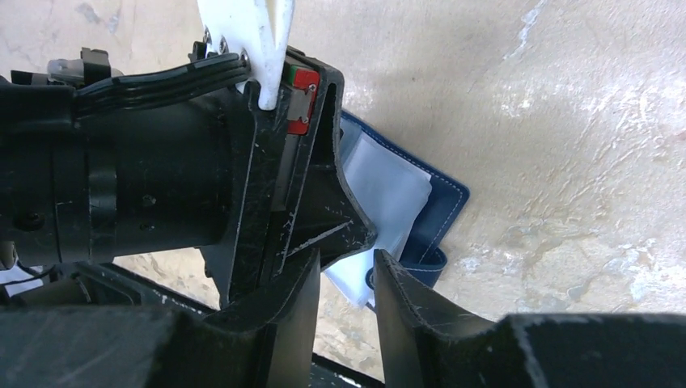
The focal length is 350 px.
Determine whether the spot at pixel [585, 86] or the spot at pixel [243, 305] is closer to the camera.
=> the spot at pixel [243, 305]
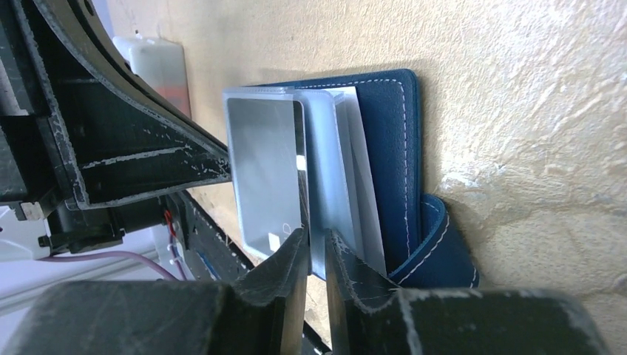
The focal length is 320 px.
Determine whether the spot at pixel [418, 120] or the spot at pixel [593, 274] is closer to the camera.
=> the spot at pixel [593, 274]
